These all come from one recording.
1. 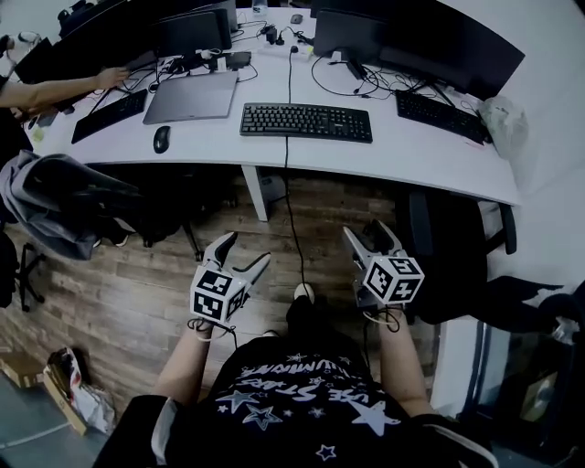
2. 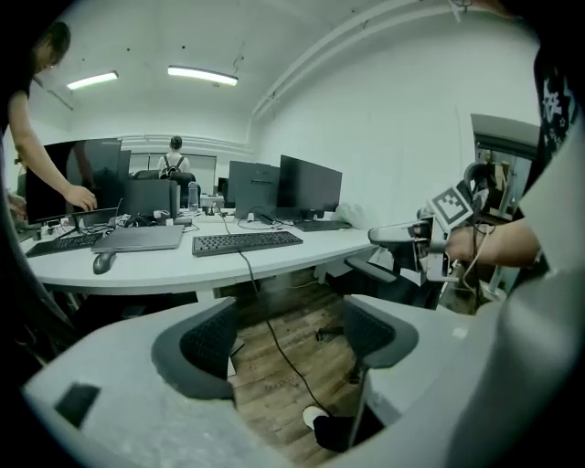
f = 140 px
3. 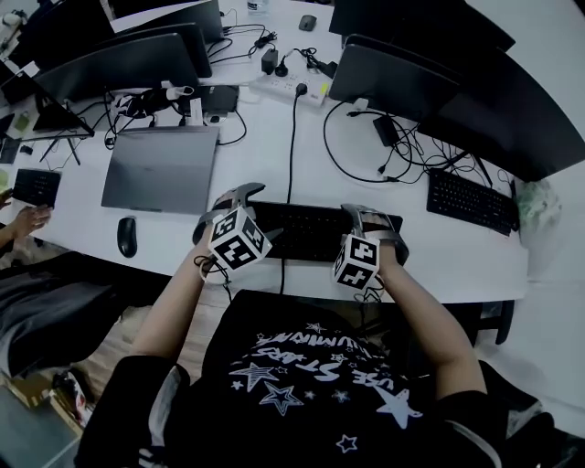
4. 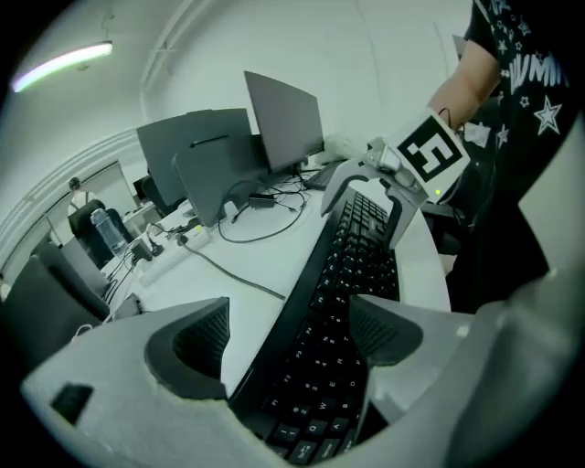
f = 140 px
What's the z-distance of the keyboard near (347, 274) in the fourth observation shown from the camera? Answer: 0.5 ft
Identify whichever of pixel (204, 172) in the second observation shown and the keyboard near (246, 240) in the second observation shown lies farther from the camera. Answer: Pixel (204, 172) in the second observation shown
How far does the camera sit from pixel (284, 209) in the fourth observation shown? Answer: 1.5 ft
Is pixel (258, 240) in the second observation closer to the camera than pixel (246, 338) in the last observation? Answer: No
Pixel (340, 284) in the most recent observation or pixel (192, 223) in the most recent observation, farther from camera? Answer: Pixel (192, 223) in the most recent observation
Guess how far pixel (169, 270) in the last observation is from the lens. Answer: 1.0 ft
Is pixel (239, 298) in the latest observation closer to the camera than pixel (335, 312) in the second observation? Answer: Yes
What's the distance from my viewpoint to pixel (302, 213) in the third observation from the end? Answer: 3.8 ft
